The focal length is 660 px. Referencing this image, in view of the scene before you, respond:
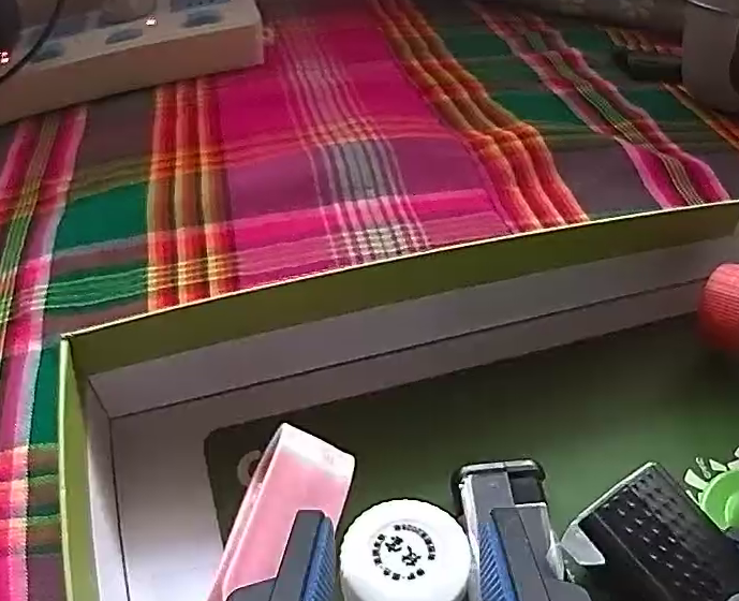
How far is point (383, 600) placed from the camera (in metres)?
0.117

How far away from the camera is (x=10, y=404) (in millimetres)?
172

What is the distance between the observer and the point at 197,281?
209 millimetres

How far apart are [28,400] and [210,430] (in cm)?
5.9

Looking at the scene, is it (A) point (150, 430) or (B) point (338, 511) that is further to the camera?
(A) point (150, 430)

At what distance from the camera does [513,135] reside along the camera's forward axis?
0.873 ft

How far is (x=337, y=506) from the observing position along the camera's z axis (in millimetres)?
130

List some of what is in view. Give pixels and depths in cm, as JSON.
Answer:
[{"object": "white-capped bottle", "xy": [407, 567], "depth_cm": 12.2}]

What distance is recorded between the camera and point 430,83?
311 millimetres

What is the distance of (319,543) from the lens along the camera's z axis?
0.105m

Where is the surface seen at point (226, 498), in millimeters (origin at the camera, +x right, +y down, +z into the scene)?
(-35, 47, 153)

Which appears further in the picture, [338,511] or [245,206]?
[245,206]

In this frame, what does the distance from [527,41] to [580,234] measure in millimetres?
227

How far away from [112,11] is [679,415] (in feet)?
1.084

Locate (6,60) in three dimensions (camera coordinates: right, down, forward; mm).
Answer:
(-191, -130, 295)

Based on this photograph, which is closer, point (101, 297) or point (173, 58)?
point (101, 297)

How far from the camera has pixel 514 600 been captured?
0.086 meters
